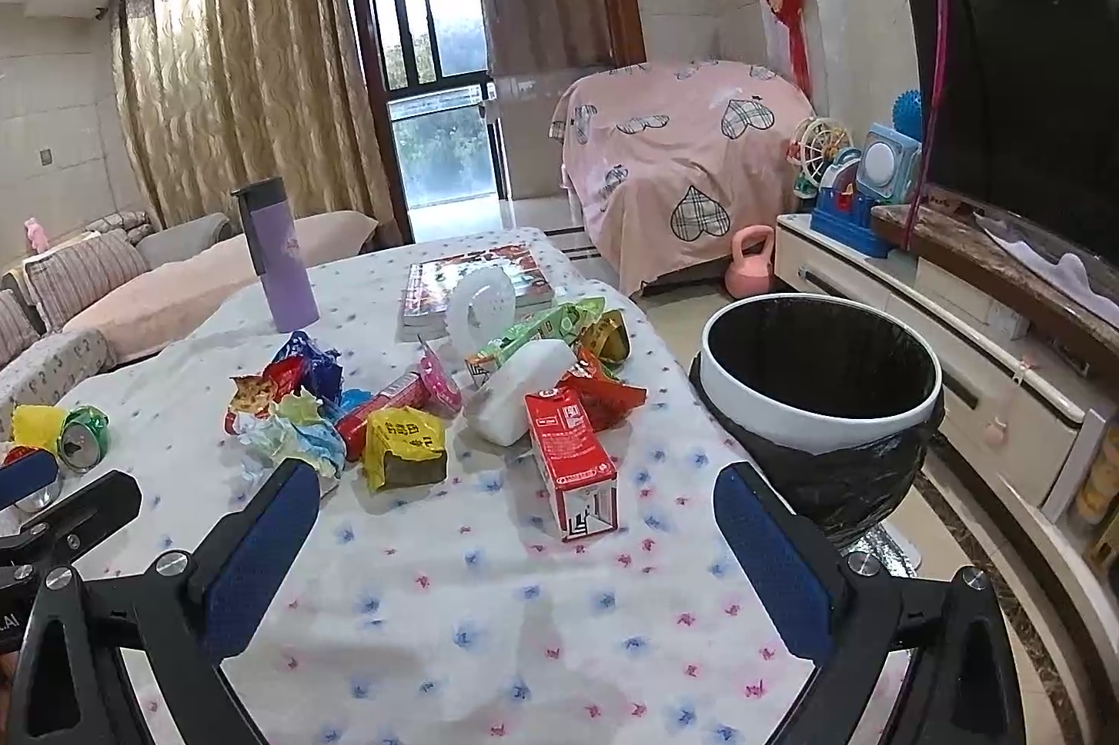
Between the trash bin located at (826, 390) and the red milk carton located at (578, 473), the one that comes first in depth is the red milk carton.
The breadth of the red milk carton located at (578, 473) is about 34 mm.
